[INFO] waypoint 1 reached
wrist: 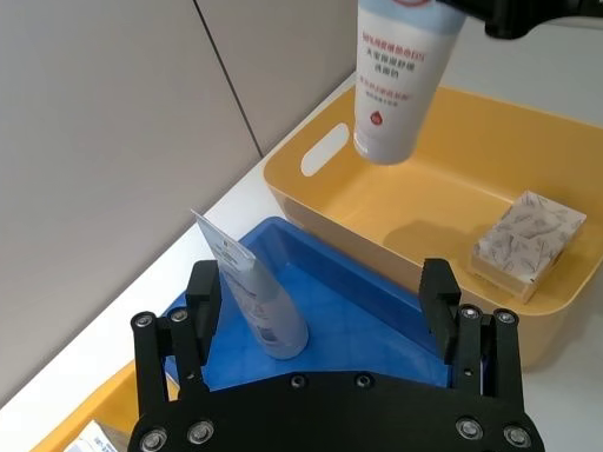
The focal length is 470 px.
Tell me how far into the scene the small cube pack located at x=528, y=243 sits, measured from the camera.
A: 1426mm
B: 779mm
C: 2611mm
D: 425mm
D
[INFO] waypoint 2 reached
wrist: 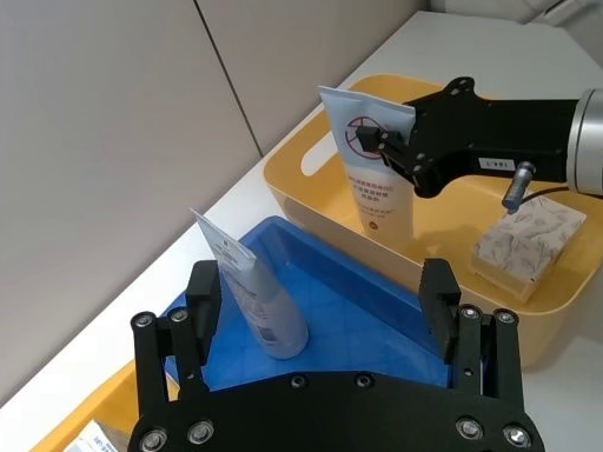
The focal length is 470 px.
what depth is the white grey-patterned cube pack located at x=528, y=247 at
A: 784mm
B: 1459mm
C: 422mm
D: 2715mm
C
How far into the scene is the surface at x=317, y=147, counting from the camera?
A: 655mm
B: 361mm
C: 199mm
A
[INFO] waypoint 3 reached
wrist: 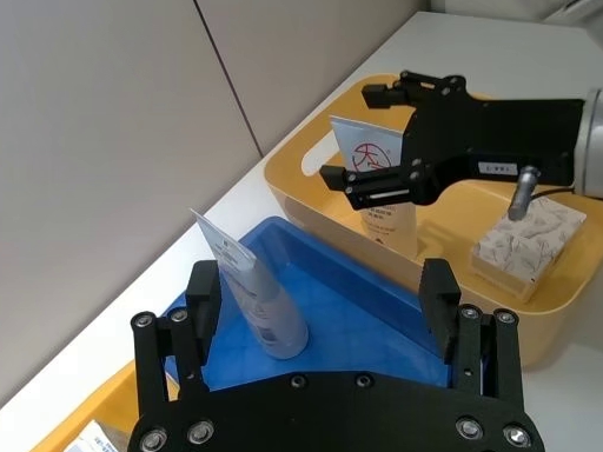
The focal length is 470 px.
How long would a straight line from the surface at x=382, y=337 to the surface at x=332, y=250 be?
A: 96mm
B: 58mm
A
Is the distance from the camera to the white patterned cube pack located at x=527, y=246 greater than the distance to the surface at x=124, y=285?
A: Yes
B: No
B
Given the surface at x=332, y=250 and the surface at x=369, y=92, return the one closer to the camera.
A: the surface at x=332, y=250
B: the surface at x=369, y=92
B
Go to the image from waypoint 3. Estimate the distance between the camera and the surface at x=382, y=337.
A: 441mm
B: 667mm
A
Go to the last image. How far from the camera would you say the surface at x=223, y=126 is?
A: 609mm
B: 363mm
A
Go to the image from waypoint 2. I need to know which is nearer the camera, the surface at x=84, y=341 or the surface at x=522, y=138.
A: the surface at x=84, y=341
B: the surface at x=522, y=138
B
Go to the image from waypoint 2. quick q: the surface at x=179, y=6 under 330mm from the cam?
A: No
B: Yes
A
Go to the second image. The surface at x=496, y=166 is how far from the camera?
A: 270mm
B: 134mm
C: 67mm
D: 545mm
A
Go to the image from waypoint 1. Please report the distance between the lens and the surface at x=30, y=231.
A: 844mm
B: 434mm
B
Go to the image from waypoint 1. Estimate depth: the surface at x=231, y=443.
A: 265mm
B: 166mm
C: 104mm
C
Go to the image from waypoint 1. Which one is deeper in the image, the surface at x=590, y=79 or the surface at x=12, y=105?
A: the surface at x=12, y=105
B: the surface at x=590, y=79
B
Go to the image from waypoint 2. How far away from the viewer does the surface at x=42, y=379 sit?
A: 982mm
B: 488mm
B
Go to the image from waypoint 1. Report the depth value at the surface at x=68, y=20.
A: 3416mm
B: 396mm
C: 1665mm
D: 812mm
B
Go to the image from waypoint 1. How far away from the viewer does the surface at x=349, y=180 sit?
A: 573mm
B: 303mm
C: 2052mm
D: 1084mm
A
